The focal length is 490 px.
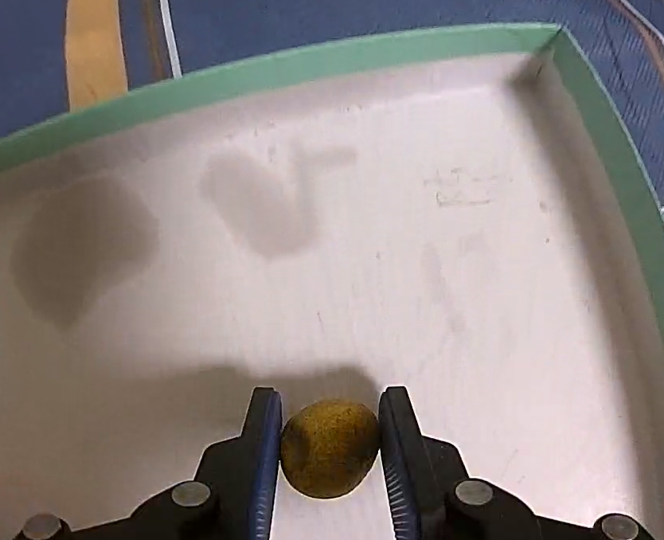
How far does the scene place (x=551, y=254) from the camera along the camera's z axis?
0.467 ft

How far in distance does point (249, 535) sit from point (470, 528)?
36 mm

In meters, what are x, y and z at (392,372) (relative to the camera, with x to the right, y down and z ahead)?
(0.017, 0.029, 0.135)

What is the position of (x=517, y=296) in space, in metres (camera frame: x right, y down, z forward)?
(0.056, 0.008, 0.139)

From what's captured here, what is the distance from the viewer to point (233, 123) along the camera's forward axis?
0.153 m

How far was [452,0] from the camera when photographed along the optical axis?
170mm

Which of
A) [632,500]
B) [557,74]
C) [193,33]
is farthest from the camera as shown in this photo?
[193,33]

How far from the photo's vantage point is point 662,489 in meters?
0.119

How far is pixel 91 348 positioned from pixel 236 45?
0.387ft

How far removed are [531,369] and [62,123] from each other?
0.537 ft

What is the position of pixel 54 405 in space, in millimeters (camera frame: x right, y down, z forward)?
(-90, 44, 135)

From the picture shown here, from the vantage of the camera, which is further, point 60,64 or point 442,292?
point 60,64

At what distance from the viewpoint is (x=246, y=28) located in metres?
0.167

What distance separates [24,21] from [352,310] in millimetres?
209

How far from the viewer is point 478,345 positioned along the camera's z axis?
136mm

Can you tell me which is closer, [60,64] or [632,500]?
[632,500]

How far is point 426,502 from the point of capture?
0.246 feet

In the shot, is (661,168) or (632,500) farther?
(661,168)

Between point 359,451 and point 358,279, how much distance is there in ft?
0.174

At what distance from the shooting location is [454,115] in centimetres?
15.6

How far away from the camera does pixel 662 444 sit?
0.396ft

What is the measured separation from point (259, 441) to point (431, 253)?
0.079 metres

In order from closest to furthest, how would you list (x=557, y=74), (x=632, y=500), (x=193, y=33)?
1. (x=632, y=500)
2. (x=557, y=74)
3. (x=193, y=33)
